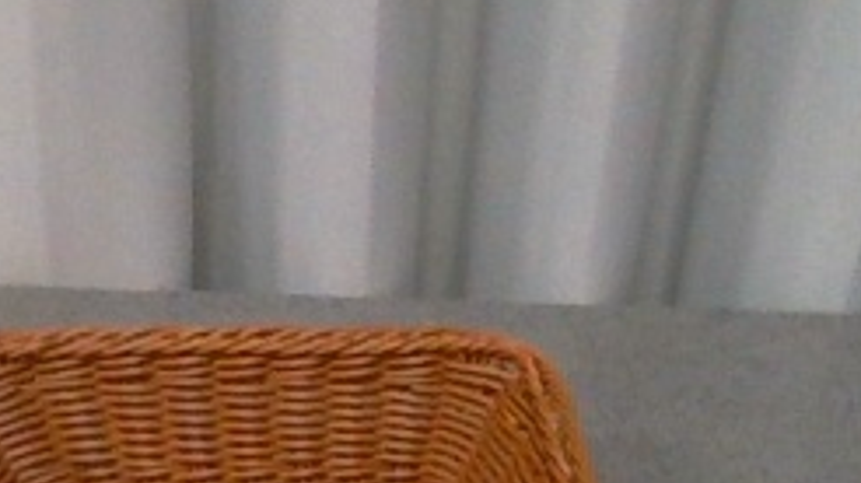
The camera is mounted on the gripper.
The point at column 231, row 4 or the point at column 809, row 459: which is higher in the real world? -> The point at column 231, row 4.
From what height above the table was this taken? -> 345 mm.
